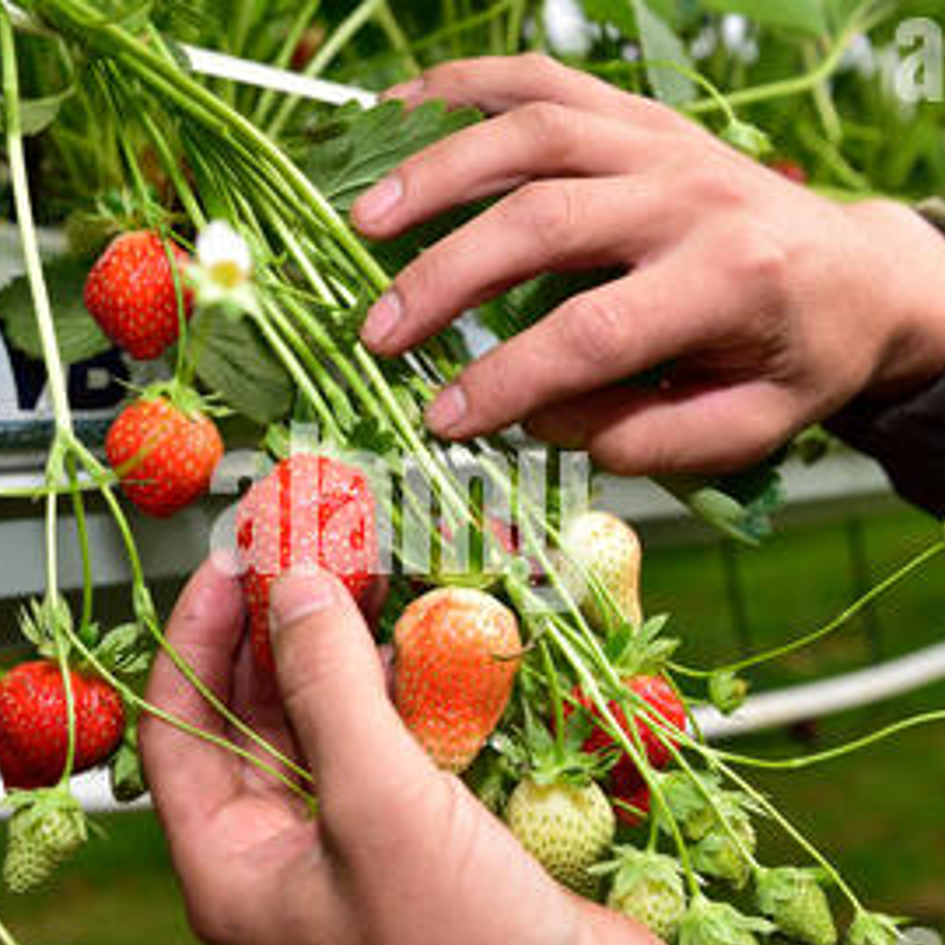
Query: Do you know how wide the red strawberry at (306, 533) is? No need to be exact.
Result: Approximately 0.04 m.
